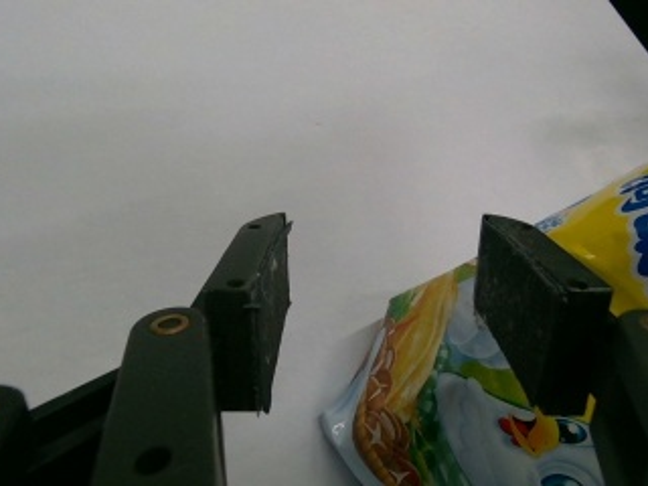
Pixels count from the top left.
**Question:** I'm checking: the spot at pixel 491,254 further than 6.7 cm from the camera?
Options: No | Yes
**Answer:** Yes

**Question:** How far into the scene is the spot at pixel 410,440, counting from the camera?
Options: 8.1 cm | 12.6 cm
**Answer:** 12.6 cm

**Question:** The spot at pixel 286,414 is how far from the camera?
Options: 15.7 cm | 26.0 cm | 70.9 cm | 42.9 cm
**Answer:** 15.7 cm

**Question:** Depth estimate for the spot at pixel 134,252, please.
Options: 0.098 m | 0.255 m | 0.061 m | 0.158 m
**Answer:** 0.158 m

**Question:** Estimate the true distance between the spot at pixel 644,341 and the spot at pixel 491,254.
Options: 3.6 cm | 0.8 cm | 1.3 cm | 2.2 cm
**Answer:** 3.6 cm

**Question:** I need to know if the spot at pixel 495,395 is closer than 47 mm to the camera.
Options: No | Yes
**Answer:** No

